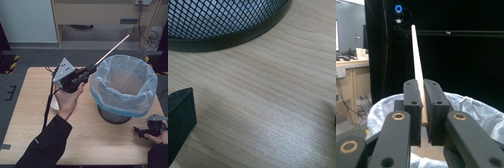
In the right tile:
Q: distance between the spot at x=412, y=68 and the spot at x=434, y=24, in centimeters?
45 centimeters.
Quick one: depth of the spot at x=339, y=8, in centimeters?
379 centimeters.
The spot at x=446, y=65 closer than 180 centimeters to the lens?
Yes.
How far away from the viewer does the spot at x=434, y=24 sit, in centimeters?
123 centimeters.
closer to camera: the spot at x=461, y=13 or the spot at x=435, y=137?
The spot at x=435, y=137.
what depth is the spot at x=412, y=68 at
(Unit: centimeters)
147 centimeters.
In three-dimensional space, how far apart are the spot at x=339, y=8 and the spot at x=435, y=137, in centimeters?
473 centimeters.
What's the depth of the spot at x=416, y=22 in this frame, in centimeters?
133 centimeters.
